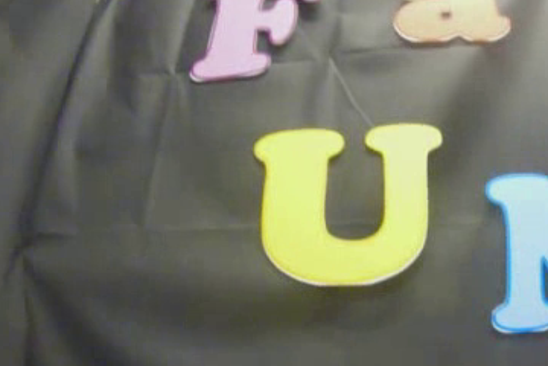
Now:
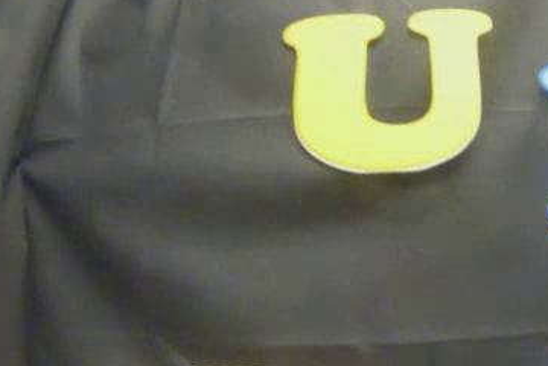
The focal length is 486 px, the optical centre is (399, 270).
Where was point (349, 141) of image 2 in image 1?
[309, 256]
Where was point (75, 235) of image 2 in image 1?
[70, 322]
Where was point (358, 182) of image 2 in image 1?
[319, 291]
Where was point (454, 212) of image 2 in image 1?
[405, 319]
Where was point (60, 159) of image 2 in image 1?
[57, 252]
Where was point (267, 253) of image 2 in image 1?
[237, 351]
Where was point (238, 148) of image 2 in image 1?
[214, 255]
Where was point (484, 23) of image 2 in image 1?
[435, 138]
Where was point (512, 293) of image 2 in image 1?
out of view
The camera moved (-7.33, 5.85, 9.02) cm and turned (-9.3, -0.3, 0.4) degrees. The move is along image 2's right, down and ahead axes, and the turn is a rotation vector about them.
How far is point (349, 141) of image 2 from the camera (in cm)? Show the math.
Same point in image 1: (309, 256)
Lens distortion: too large to triangulate
Depth ≈ 73.5 cm
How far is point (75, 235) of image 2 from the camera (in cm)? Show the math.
Same point in image 1: (70, 322)
Lens distortion: too large to triangulate
Depth ≈ 69.9 cm
